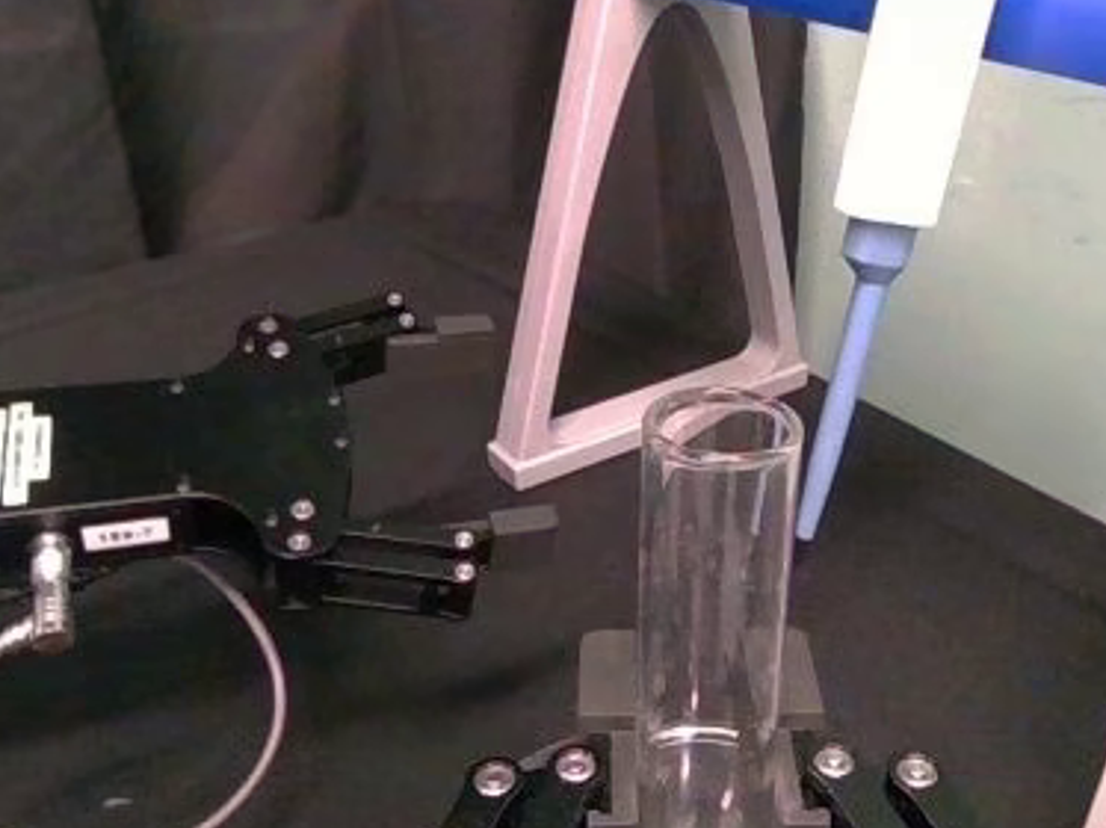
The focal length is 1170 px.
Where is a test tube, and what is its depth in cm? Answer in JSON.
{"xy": [714, 480], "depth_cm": 12.9}
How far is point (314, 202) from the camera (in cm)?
76.4
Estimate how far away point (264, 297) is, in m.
0.664
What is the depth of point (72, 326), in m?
0.636
